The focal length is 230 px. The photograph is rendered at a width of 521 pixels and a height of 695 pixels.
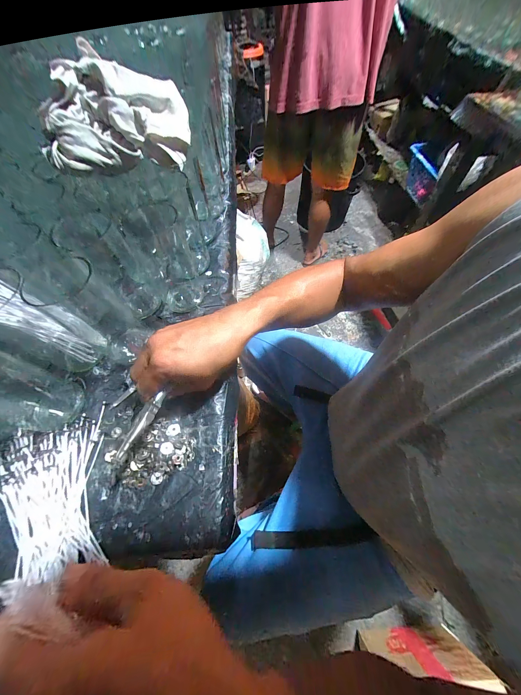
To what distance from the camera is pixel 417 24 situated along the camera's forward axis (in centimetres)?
129.4

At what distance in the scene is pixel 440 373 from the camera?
0.212 meters

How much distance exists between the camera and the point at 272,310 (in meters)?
0.290

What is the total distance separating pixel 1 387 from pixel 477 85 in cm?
167.7

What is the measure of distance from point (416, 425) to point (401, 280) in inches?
6.90

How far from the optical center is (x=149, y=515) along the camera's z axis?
0.251 meters

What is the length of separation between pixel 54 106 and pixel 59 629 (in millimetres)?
539

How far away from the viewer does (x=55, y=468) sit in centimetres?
26.1

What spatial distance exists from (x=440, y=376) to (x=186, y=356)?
0.795 ft

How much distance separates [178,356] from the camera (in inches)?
9.19

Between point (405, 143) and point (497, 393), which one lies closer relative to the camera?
point (497, 393)

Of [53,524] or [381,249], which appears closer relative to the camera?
[53,524]

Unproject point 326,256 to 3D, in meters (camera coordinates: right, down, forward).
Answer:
(0.421, -0.580, 1.471)

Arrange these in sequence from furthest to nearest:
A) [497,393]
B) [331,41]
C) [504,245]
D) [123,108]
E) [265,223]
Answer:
1. [265,223]
2. [331,41]
3. [123,108]
4. [504,245]
5. [497,393]

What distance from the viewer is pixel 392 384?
10.63 inches

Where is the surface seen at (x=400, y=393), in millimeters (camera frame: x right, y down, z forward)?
(156, 51, 255)

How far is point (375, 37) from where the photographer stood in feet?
2.328

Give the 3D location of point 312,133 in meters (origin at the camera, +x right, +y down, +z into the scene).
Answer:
(0.211, -0.875, 0.939)

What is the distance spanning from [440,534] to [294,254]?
1.488 meters

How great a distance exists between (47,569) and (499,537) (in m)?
0.383

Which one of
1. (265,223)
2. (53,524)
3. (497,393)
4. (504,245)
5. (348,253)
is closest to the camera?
(497,393)

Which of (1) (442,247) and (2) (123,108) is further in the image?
(2) (123,108)

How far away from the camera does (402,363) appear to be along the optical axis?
0.847 ft
